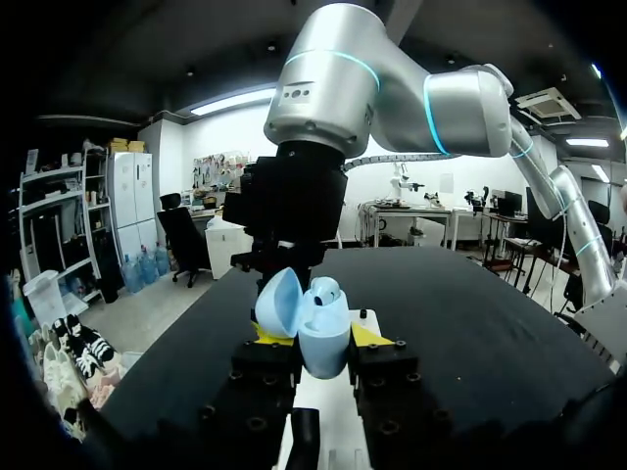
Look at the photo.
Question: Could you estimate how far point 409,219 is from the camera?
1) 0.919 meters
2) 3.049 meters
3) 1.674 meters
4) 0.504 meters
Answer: 2

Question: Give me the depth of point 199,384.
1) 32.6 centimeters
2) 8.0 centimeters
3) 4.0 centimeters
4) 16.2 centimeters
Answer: 4

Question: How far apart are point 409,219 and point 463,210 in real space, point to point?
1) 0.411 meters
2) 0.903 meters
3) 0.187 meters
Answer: 2

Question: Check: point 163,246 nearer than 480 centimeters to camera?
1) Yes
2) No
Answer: 1

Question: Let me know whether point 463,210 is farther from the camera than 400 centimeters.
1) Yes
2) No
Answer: 2

